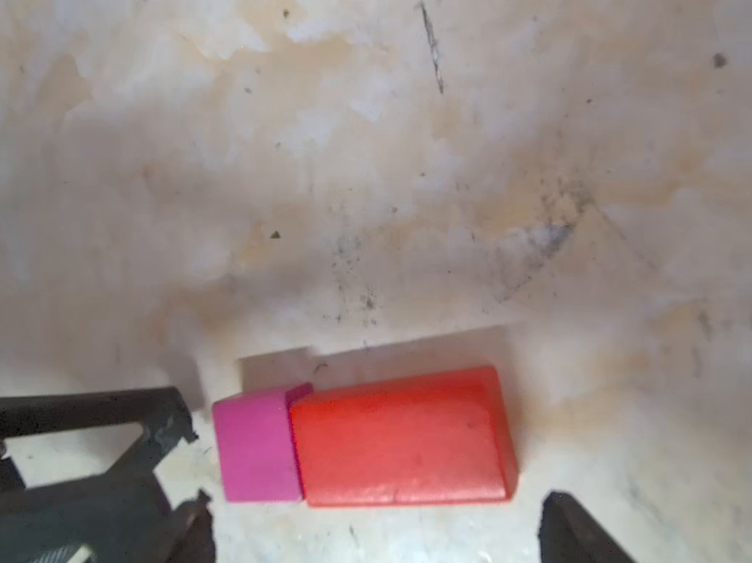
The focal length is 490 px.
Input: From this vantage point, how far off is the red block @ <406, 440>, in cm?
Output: ~12.9 centimeters
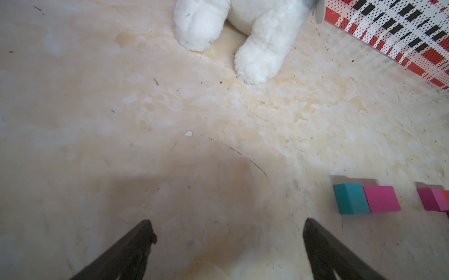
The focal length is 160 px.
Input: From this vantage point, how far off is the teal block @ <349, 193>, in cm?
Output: ~17.2 centimeters
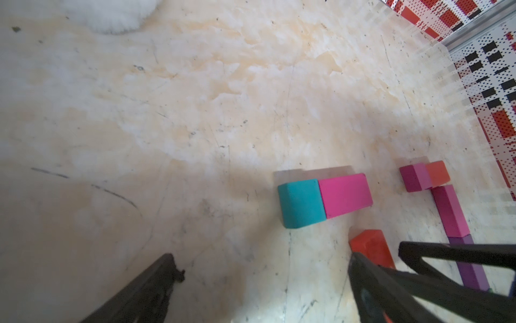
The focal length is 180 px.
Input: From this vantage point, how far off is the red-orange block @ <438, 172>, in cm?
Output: ~24.0 centimeters
